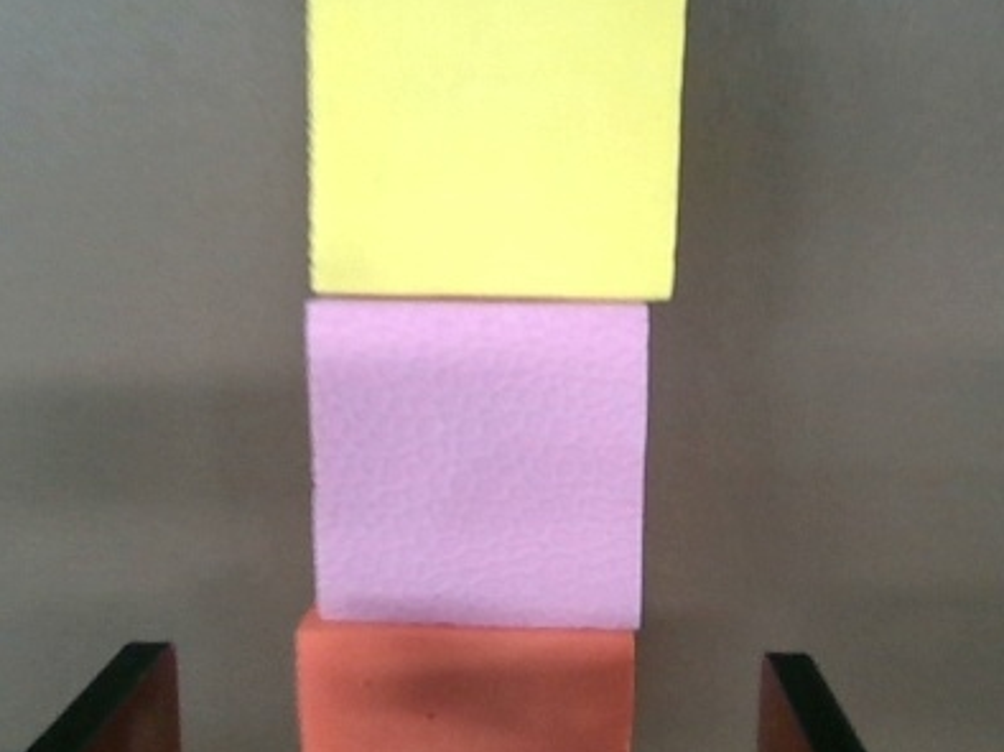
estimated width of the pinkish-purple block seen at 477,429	0.059 m.
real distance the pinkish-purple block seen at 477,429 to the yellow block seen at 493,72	0.061 m.
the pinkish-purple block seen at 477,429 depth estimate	0.175 m.
